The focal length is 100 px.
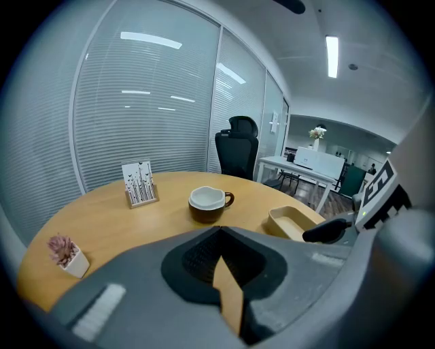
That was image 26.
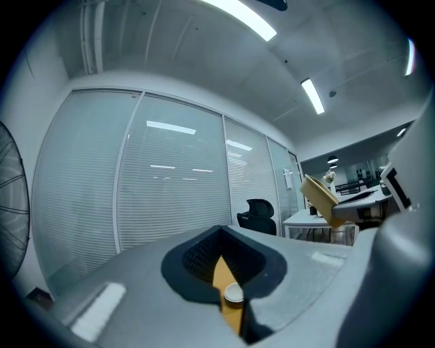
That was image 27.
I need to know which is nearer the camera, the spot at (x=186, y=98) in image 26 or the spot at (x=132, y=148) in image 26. spot at (x=132, y=148) in image 26
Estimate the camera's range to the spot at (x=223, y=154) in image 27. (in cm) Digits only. 120.2
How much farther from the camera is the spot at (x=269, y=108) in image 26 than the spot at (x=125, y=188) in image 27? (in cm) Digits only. 95.1
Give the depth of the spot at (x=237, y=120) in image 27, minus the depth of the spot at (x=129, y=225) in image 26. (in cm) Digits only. 129.7
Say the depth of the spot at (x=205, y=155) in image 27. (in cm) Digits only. 106.7
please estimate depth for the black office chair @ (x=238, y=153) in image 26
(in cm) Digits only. 72.5
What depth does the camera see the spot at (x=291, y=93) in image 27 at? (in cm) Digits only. 181.6
